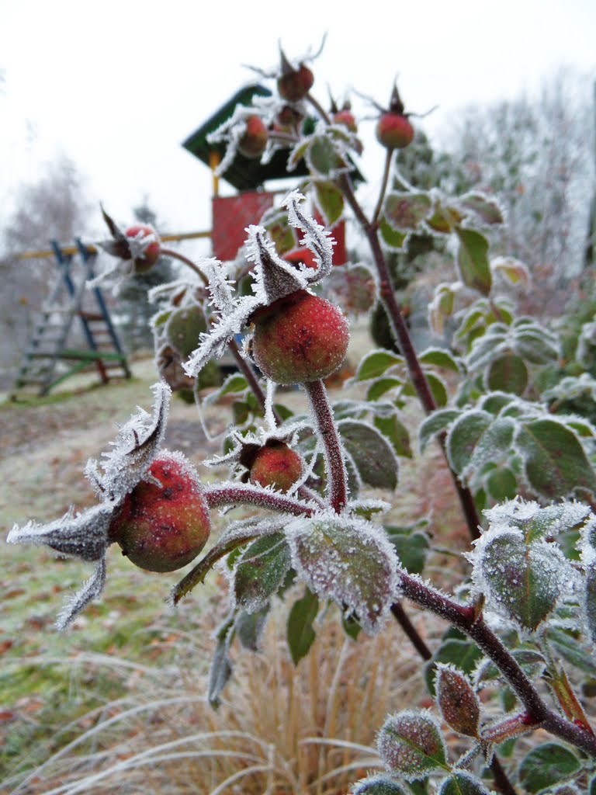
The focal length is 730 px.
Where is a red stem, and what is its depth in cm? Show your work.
Position in the image: (329, 443)
Endpoints: (315, 382), (341, 510)
Span in pixels = sqrt((341 - 315)^2 + (510 - 382)^2) = 131 px
True span: about 2.2 cm
Distance = focal length * true span / span in pixels = 730 * 2.2 / 131 = 12.3 cm
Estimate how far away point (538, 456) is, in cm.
18.5
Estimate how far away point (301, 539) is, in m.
0.11
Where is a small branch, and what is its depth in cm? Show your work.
Position in the image: (405, 345)
Endpoints: (344, 174), (475, 536)
Span in pixels = sqrt((475 - 344)^2 + (536 - 174)^2) = 385 px
True span: about 12.5 cm
Distance = focal length * true span / span in pixels = 730 * 12.5 / 385 = 23.7 cm
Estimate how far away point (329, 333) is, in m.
0.11
